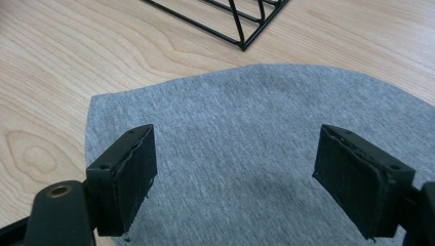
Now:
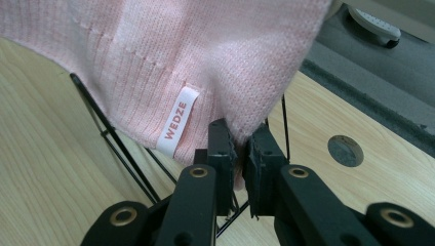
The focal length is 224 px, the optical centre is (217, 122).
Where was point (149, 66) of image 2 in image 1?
out of view
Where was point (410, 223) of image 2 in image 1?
on the gripper
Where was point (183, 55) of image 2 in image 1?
out of view
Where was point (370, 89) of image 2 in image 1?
out of view
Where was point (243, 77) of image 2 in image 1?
out of view
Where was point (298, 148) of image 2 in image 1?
out of view
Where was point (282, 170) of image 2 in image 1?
on the gripper
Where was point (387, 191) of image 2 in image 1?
out of view
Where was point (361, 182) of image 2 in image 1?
out of view
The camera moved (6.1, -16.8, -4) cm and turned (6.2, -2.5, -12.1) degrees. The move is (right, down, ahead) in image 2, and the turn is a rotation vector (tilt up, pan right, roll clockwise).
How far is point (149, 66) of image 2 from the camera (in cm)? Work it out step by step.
In image 1: out of view, so can't triangulate
Depth by eye ≈ 12.7 cm
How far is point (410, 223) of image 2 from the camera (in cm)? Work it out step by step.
In image 1: it moves with the camera, so can't triangulate
Depth by eye ≈ 5.1 cm
